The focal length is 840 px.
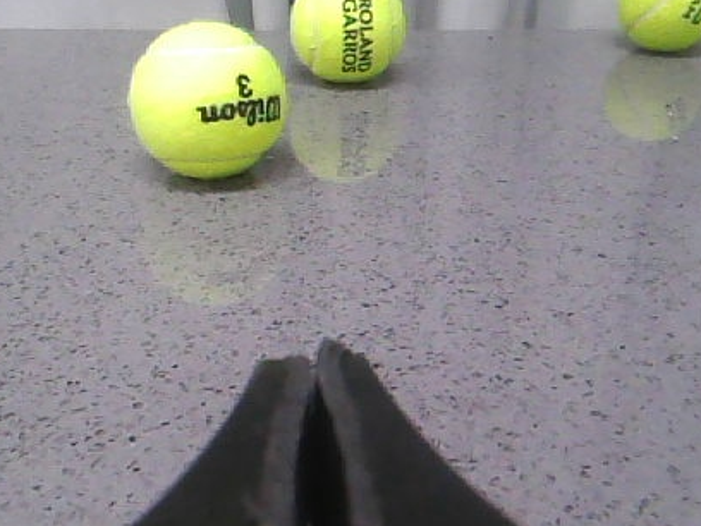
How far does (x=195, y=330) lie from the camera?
27.0 cm

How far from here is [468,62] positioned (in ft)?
1.818

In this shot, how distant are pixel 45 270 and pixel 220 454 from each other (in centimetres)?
23.2

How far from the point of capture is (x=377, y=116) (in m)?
0.457

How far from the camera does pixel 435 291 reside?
29.6 cm

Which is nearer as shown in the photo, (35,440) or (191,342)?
(35,440)

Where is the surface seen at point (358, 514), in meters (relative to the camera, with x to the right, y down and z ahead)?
(0.001, 0.023, 0.080)

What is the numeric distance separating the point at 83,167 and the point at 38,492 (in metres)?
0.208

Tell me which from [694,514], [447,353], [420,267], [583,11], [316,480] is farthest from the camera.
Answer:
[583,11]

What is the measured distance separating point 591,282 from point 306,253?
103mm

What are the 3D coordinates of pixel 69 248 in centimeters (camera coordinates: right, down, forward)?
(-10.6, -0.6, 31.6)

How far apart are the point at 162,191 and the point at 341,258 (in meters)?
0.097

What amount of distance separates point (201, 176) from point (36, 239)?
0.075 metres

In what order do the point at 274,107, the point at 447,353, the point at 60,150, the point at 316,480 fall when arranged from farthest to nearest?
the point at 60,150
the point at 274,107
the point at 447,353
the point at 316,480

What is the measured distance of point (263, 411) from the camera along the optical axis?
0.101 meters

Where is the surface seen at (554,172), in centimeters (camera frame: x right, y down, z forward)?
(9.4, -4.2, 39.2)

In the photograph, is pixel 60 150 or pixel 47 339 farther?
pixel 60 150

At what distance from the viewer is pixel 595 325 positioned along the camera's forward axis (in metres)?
0.280

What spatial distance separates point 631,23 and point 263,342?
41.4 centimetres

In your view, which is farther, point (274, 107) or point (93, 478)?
point (274, 107)

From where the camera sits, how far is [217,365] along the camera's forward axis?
0.254 metres

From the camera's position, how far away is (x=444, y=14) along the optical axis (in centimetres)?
64.0

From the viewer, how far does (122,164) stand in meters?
0.389
